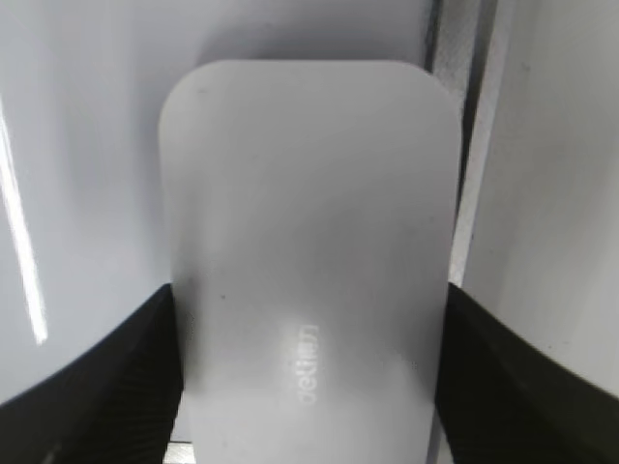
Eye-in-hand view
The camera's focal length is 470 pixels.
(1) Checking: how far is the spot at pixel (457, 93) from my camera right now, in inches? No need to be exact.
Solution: 5 inches, roughly.
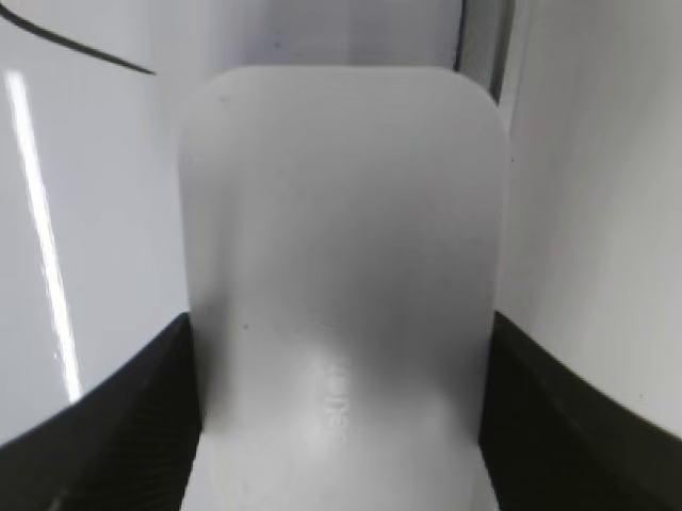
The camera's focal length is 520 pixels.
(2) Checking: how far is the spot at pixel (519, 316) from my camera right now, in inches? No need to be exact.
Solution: 7 inches, roughly.
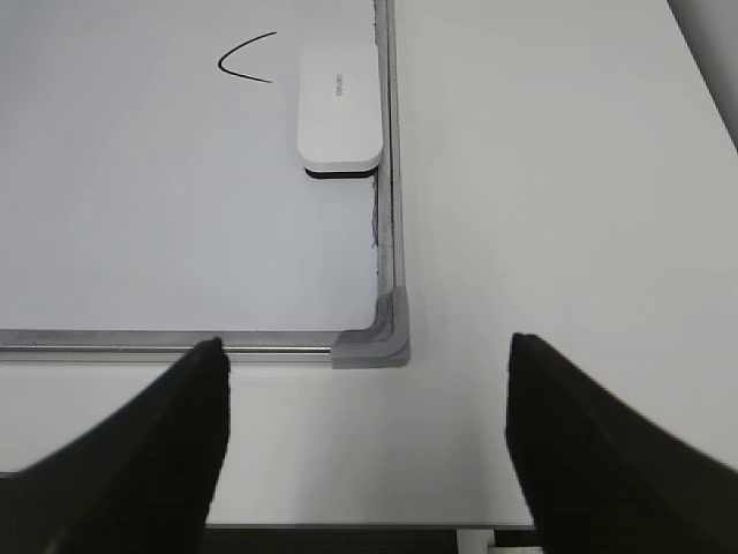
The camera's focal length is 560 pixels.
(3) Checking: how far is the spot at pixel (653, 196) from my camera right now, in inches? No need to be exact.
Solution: 16 inches, roughly.
